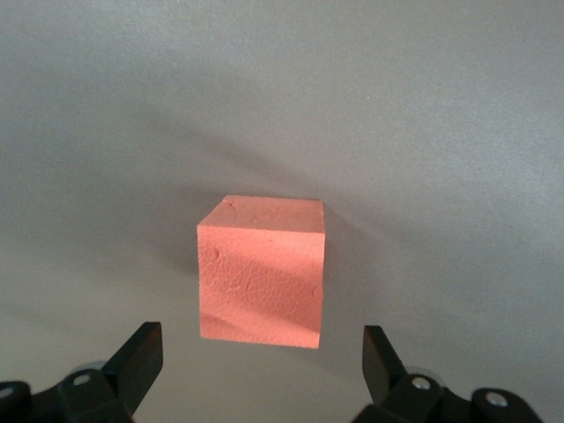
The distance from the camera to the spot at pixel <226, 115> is 7.8 in.
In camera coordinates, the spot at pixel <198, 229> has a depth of 6.0 in.
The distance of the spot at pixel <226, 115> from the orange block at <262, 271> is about 3.8 in.
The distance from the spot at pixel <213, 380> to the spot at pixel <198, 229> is 6.0 in.
